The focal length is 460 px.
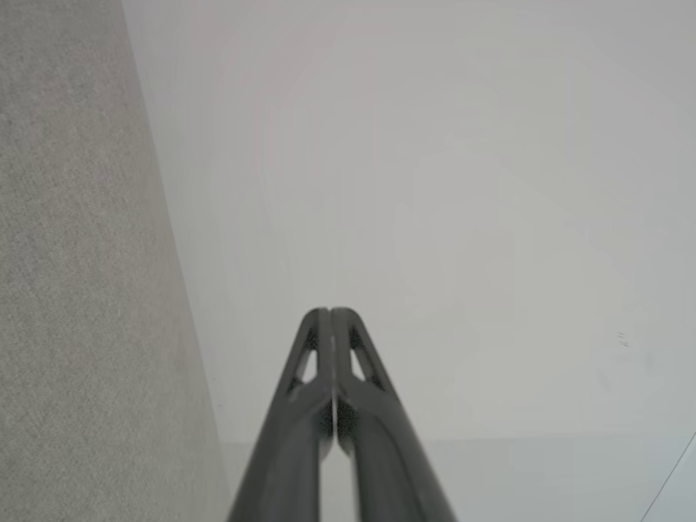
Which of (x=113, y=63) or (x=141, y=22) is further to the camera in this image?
(x=141, y=22)

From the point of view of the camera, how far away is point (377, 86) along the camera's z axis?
47.7cm

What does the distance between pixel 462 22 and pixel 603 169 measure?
8.55 inches

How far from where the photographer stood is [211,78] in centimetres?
48.2

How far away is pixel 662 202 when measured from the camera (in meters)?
0.504

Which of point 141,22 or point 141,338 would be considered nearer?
point 141,338

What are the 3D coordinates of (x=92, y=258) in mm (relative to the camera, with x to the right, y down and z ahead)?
(-140, -2, 247)

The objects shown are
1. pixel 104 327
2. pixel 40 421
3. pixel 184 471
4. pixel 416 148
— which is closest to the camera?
pixel 40 421

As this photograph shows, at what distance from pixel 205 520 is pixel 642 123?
58.9 cm

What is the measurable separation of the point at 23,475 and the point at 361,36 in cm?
44.1

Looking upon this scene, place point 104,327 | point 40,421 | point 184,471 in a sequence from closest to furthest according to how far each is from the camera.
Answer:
1. point 40,421
2. point 104,327
3. point 184,471

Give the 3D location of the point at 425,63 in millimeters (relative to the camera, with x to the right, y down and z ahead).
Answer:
(78, -202, 466)

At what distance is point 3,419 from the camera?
0.183 meters

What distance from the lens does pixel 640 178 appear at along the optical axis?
49.6 centimetres

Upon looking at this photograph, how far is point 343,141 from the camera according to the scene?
0.507 meters

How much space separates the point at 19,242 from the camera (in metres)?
0.190

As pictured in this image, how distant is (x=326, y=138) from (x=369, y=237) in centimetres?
13.1

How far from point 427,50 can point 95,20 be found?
1.030 feet

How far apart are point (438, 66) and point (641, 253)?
12.58 inches

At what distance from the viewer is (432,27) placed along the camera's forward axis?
449 mm

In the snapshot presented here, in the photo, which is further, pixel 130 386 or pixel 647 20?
pixel 647 20

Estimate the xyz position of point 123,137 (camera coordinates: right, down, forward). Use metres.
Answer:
(-0.144, -0.079, 0.287)

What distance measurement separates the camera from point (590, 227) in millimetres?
536
